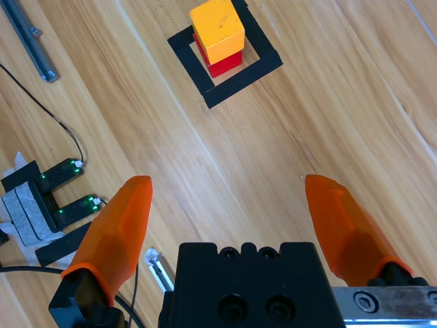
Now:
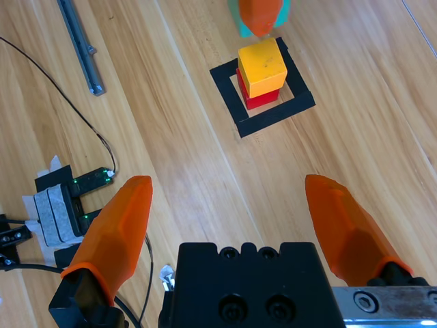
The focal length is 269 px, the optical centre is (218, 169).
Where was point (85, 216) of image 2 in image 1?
[60, 211]
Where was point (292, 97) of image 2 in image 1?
[258, 58]
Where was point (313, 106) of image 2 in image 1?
[281, 65]
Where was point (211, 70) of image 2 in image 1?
[169, 40]
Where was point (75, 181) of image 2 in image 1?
[43, 176]
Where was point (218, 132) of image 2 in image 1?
[184, 106]
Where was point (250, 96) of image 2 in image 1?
[211, 62]
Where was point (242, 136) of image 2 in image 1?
[210, 107]
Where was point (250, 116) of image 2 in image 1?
[216, 84]
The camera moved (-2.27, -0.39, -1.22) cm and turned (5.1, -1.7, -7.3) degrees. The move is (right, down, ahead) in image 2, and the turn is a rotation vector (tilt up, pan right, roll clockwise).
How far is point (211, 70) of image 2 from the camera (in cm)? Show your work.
Same point in image 1: (169, 40)
Lens distortion: small
Corrected for the turn = (169, 40) rotated by (-5.1, 1.7, 7.3) degrees = (193, 64)
Shift in x = 193 - 211 = -18 px
Pixels from centre = 193 - 218 = -25 px
Depth = (focal length × move right - pixels from centre × move ahead) / shift = (269 × (-2.27) - (-25) × (-1.22)) / (-18) = (-610.63 - 30.5) / (-18) = -641.13 / (-18) = 35.6 cm
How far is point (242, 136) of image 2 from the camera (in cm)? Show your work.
Same point in image 1: (210, 107)
Lens distortion: small
Corrected for the turn = (210, 107) rotated by (-5.1, 1.7, 7.3) degrees = (224, 132)
Shift in x = 224 - 242 = -18 px
Pixels from centre = 224 - 218 = 6 px
Depth = (focal length × move right - pixels from centre × move ahead) / shift = (269 × (-2.27) - 6 × (-1.22)) / (-18) = (-610.63 - (-7.32)) / (-18) = -603.31 / (-18) = 33.5 cm
